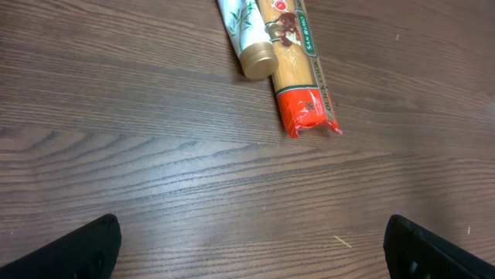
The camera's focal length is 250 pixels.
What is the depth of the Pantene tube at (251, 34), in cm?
32.9
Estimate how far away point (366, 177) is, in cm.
39.0
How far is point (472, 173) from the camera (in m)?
0.497
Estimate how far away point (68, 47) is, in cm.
27.1
